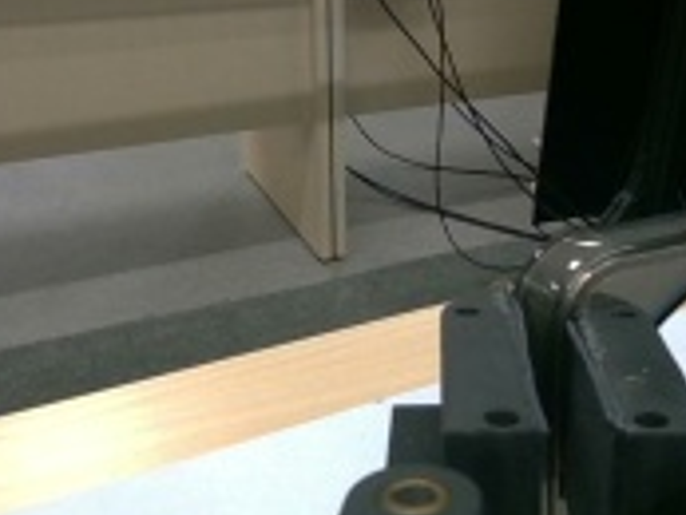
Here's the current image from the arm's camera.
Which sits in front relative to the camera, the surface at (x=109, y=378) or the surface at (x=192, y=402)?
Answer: The nearer to the camera, of the surface at (x=109, y=378) and the surface at (x=192, y=402), is the surface at (x=192, y=402).
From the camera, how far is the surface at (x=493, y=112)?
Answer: The camera sees the surface at (x=493, y=112) at a depth of 2.02 meters.
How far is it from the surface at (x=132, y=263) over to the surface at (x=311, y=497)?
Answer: The distance of the surface at (x=132, y=263) from the surface at (x=311, y=497) is about 1.63 meters.
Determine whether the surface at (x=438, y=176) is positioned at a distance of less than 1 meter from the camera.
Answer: no
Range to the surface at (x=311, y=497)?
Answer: The surface at (x=311, y=497) appears at a camera distance of 0.39 meters.
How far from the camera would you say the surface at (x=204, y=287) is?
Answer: The z-distance from the camera to the surface at (x=204, y=287) is 1.85 meters.
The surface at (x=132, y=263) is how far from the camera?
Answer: The scene depth at the surface at (x=132, y=263) is 1.96 meters.
